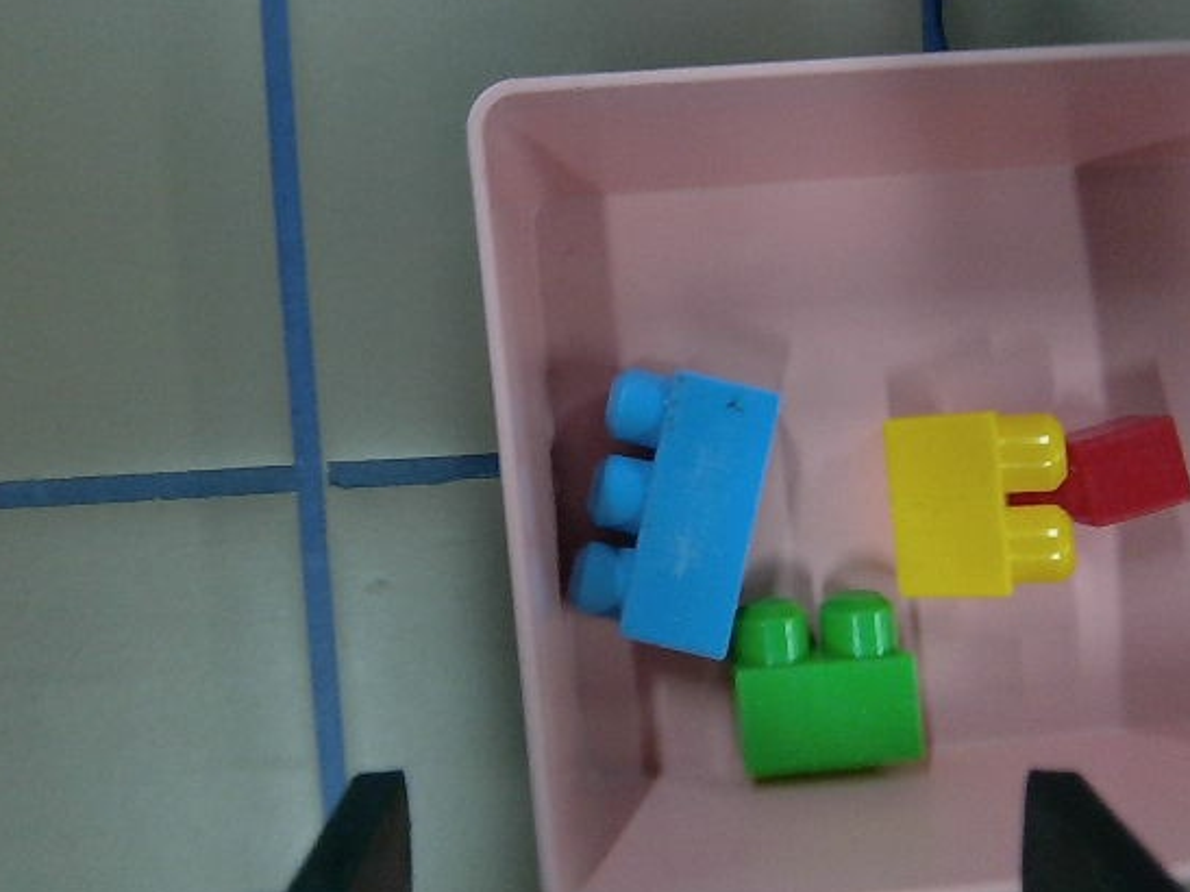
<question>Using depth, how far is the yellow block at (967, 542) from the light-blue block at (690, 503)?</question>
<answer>9.6 centimeters.</answer>
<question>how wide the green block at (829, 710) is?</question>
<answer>6.3 centimeters.</answer>
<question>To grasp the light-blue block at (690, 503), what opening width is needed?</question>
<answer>5.6 centimeters.</answer>
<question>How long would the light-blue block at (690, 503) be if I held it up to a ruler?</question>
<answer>9.2 centimeters.</answer>
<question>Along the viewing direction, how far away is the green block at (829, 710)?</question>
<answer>35.0 centimeters.</answer>
